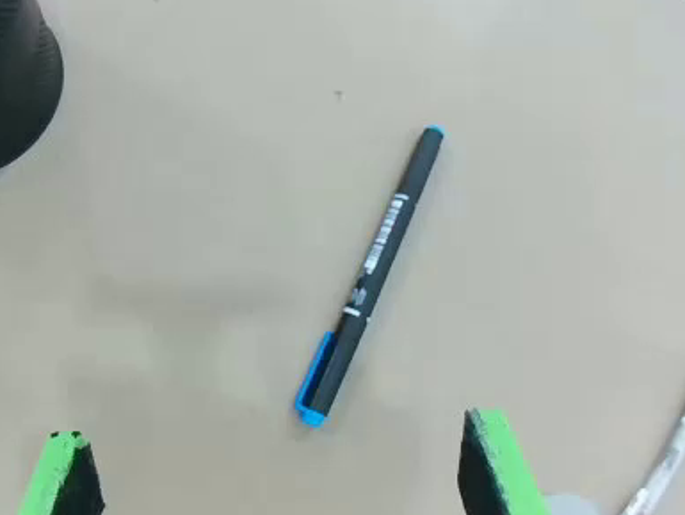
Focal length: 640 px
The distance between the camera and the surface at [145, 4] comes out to 25.2 cm.
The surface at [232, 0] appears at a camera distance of 26.1 cm.
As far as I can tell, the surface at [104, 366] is 22.9 cm from the camera.
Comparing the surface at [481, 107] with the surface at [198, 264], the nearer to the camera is the surface at [198, 264].
